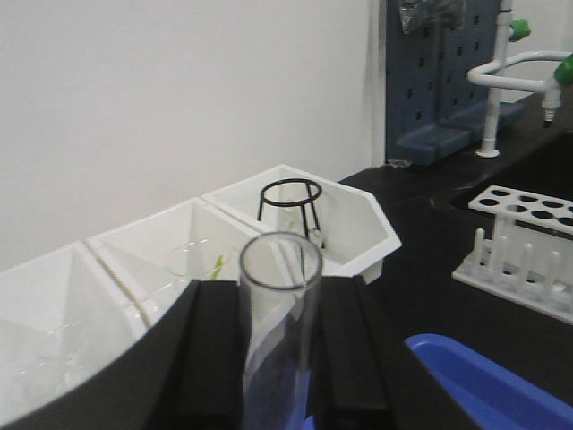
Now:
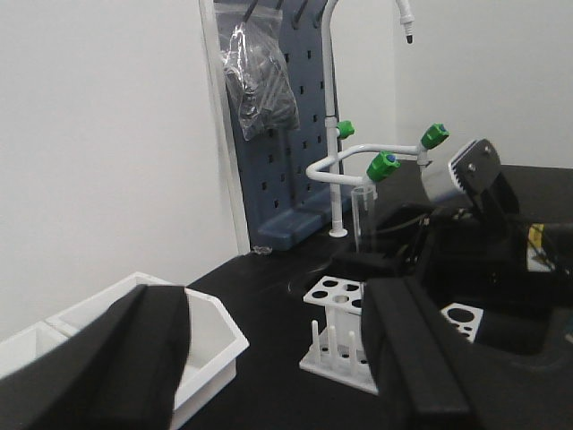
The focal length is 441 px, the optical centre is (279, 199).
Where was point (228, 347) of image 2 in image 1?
[379, 244]
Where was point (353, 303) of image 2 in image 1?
[533, 213]
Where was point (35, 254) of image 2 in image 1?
[191, 133]
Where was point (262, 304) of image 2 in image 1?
[403, 213]
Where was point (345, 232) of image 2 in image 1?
[496, 153]
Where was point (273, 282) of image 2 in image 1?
[414, 195]
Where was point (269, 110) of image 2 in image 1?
[436, 0]
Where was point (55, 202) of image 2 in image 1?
[211, 83]
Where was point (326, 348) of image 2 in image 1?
[483, 263]
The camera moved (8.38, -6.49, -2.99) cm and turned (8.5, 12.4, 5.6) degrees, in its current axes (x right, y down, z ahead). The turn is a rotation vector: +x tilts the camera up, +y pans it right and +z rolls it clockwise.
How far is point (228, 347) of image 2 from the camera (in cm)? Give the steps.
Same point in image 1: (379, 244)
Lens distortion: small
With the camera's turn undone = (379, 244) rotated by (-8.5, -12.4, -5.6) degrees = (290, 304)
Disparity in x = 290 - 228 = 62 px
Pixels from centre = 290 - 279 = 11 px
Depth = (focal length · move right - pixels from centre · move ahead) / disparity = (441 · 8.38 - 11 · (-2.99)) / 62 = (3695.58 - (-32.89)) / 62 = 3728.47 / 62 = 60.1 cm
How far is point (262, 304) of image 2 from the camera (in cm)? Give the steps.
Same point in image 1: (403, 213)
Lens distortion: small
With the camera's turn undone = (403, 213) rotated by (-8.5, -12.4, -5.6) degrees = (309, 270)
Disparity in x = 309 - 262 = 47 px
Pixels from centre = 309 - 279 = 30 px
Depth = (focal length · move right - pixels from centre · move ahead) / disparity = (441 · 8.38 - 30 · (-2.99)) / 47 = (3695.58 - (-89.7)) / 47 = 3785.28 / 47 = 80.5 cm
